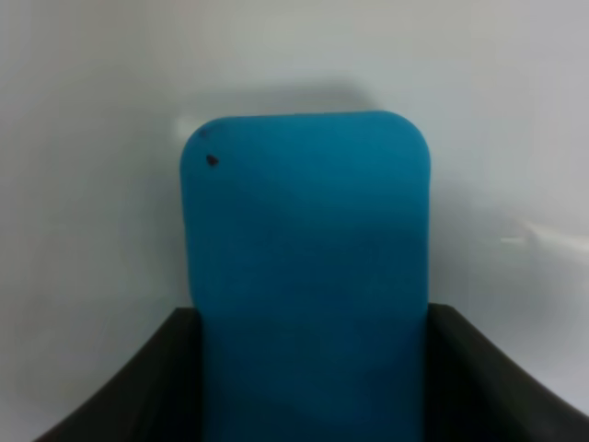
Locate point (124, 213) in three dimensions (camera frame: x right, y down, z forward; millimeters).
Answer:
(-45, -2, 149)

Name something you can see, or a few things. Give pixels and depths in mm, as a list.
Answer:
- white board (93, 138): 147 mm
- eraser (306, 267): 116 mm

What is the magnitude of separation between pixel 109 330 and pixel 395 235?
8.1 centimetres

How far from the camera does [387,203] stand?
11.3 cm

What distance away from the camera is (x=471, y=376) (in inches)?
3.71

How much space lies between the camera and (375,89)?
0.480 ft

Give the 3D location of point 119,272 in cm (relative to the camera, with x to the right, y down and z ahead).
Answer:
(-4.7, 1.3, 14.9)

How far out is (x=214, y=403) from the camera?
0.117 metres

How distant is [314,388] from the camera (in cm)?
11.9

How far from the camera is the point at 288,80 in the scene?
146mm

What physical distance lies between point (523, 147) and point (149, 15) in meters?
0.103

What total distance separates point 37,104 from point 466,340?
0.390ft

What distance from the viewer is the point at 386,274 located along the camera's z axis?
4.53 inches

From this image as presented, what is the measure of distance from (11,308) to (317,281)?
0.084m

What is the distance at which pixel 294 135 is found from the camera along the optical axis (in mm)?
112
